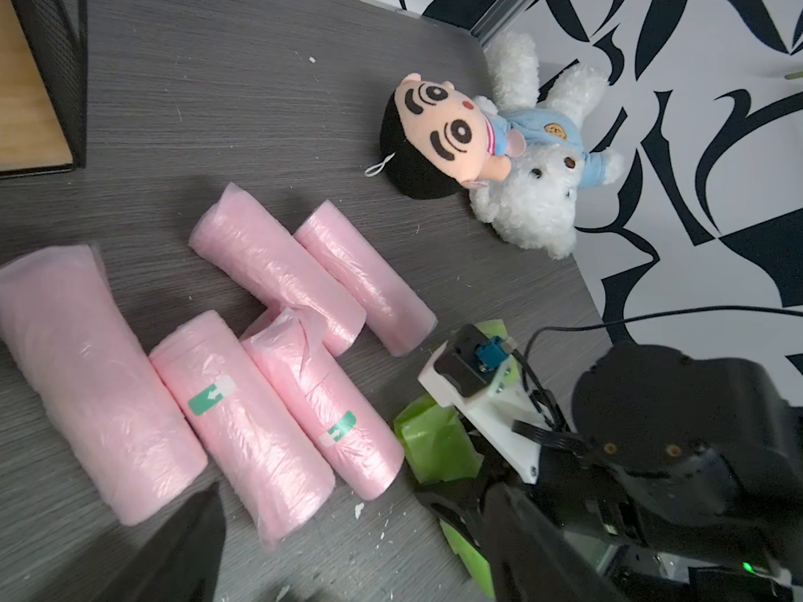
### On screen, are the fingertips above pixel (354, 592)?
Yes.

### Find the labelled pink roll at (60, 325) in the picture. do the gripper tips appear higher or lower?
The gripper tips are lower in the picture.

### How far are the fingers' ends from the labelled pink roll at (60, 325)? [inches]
From the fingertips, the distance to the labelled pink roll at (60, 325) comes to 7.1 inches.

